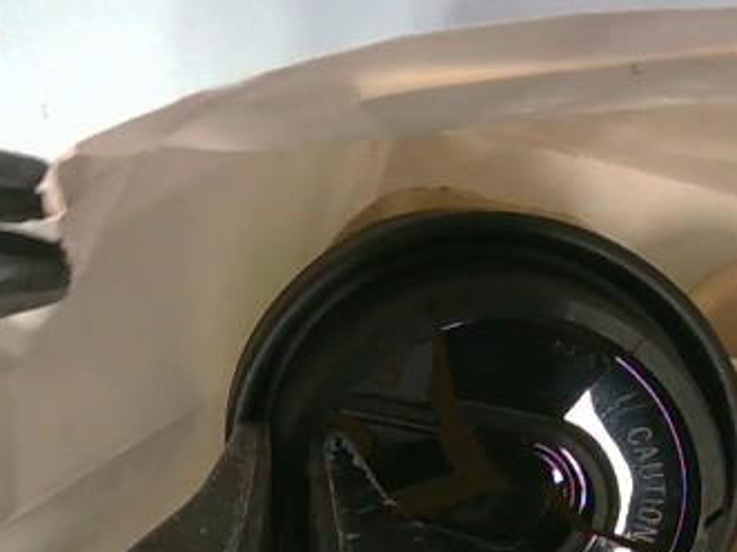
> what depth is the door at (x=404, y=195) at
I'd need a view that shows the door, and this one doesn't.
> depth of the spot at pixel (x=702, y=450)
approximately 15.7 centimetres
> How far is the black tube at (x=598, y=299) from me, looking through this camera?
I can't answer that: there isn't a black tube in the photo.
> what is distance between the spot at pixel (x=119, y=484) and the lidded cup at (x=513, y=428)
approximately 17.5 centimetres
